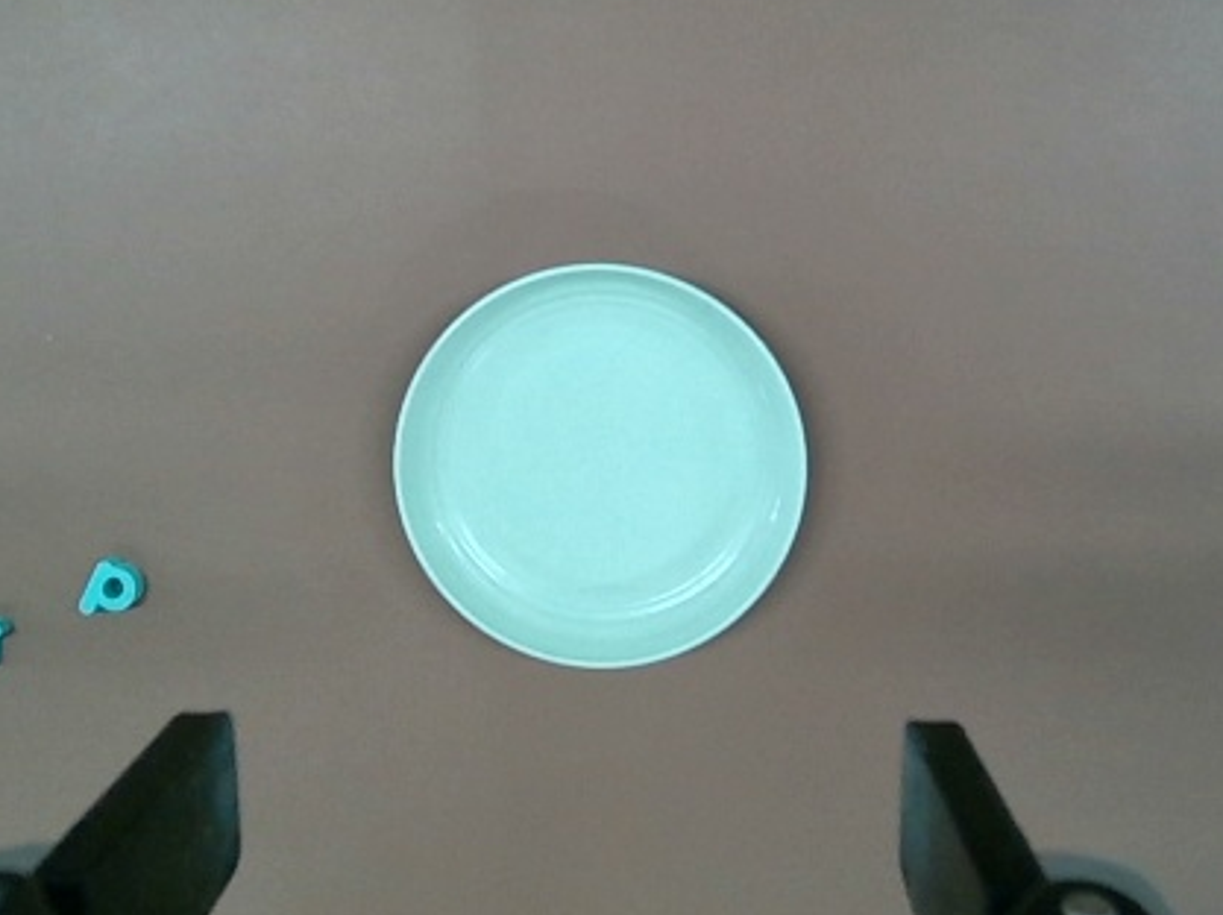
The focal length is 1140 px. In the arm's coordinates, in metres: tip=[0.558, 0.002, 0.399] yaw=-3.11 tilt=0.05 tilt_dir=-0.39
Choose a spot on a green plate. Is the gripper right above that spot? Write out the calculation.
Green plate: at (599, 444)
Spot straight below the gripper: (664, 378)
Error right in the image ≈ -0.033 m
Error up in the image ≈ -0.033 m
Image right, in the arm's axes = (cos(yaw), sin(yaw)) = (cos(-3.11), sin(-3.11)) = (-1.000, -0.032)
Image up, in the arm's axes = (-sin(yaw), cos(yaw)) = (0.032, -1.000)
Move = error right × image right + error up × image up = -0.033 × (-1.000, -0.032) + (-0.033) × (0.032, -1.000) = (0.032, 0.034) m
New position = tip + move = (0.558, 0.002) + (0.032, 0.034) = (0.590, 0.036) m
Distance to move = √(0.032² + 0.034²) = 0.047 m
Lined up (within 0.02 m)? 0.047 ≥ 0.02, so no
